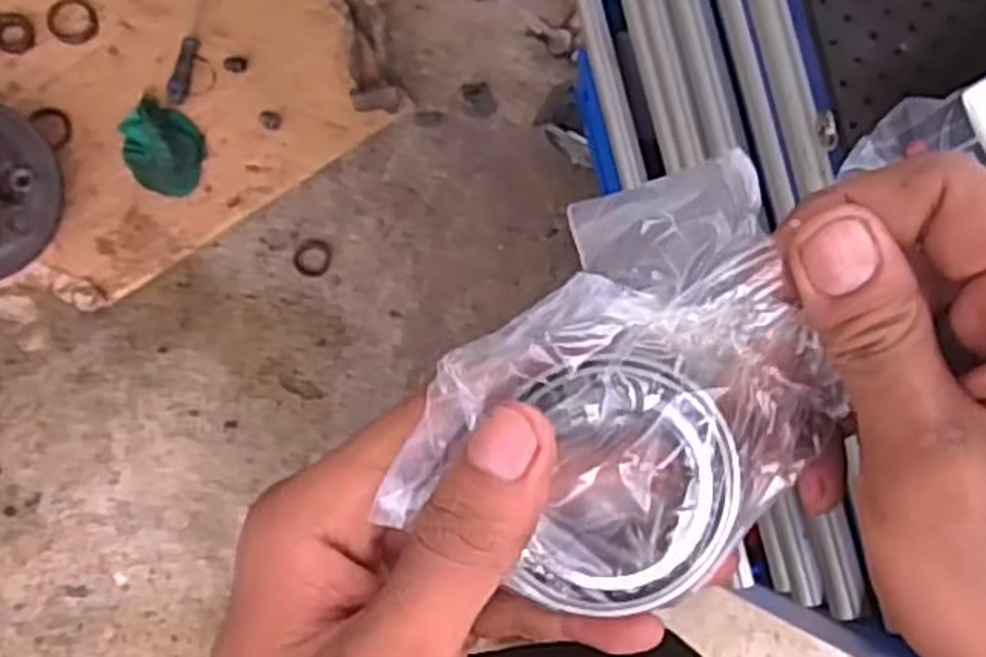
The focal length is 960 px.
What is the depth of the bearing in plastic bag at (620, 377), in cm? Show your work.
Endpoints: (721, 156), (402, 528)
Physical size ≈ 11.3 cm
Size in the image = √((721 − 402)² + (528 − 156)²) = 490 px
Depth = focal length × physical size ÷ size in the image = 960 × 11.3 ÷ 490 = 22.1 cm
